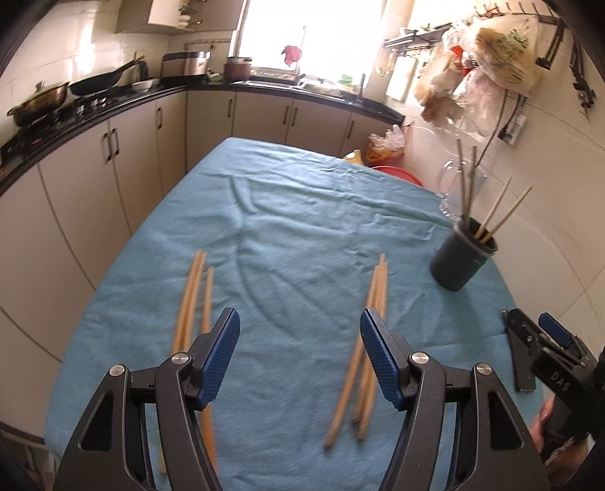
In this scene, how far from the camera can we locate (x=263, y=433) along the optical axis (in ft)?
0.466

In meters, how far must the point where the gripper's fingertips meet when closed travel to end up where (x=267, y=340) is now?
0.096

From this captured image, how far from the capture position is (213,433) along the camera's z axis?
0.428 feet

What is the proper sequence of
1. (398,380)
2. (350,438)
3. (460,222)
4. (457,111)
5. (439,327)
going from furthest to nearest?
(457,111) → (460,222) → (439,327) → (350,438) → (398,380)

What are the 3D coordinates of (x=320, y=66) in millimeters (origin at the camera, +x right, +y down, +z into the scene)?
(167, -1520, 1456)

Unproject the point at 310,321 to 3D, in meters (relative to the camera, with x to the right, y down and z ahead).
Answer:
(0.010, 0.072, 0.233)

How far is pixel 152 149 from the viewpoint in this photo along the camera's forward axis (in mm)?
1025

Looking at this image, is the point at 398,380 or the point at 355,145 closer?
the point at 398,380

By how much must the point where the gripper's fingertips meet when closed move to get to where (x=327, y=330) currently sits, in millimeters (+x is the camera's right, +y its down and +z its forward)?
(28, 46, 99)

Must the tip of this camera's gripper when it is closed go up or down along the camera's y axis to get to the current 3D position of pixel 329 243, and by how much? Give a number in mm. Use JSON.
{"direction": "up", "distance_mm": 47}

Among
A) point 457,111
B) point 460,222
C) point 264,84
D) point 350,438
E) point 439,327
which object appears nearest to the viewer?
point 350,438

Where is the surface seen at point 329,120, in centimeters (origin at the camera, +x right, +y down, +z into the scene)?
(18.3, -83.1, 129.5)

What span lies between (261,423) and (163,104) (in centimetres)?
145.4

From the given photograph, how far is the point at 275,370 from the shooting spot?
18.6cm

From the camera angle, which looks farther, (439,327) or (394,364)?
(439,327)

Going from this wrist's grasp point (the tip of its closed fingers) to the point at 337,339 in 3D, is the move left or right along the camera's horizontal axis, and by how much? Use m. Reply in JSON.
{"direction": "right", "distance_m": 0.038}

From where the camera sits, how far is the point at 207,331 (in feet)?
0.633

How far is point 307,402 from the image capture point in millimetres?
170

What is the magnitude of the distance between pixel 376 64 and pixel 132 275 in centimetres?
201.3

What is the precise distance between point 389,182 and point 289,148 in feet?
0.908

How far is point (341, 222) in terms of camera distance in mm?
373

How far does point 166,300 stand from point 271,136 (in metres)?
1.432

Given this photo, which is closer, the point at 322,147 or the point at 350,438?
the point at 350,438

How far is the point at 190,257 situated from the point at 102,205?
35.73 inches

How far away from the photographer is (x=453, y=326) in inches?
10.41

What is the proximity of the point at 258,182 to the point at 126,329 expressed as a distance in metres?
0.321

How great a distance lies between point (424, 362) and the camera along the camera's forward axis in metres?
0.070
